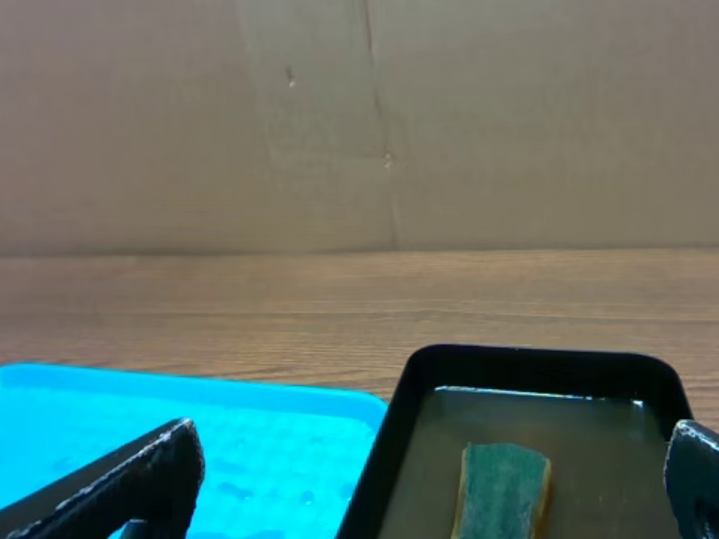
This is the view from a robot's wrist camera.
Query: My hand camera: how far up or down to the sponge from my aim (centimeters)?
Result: down 14.7
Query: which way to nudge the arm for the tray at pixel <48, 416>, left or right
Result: left
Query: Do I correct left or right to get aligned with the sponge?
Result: right
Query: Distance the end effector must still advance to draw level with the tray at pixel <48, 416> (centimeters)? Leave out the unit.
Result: 23.5
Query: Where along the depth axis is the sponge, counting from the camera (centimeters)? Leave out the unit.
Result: 26.6
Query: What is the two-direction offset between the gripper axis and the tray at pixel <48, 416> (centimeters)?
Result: left 31.7, down 20.5
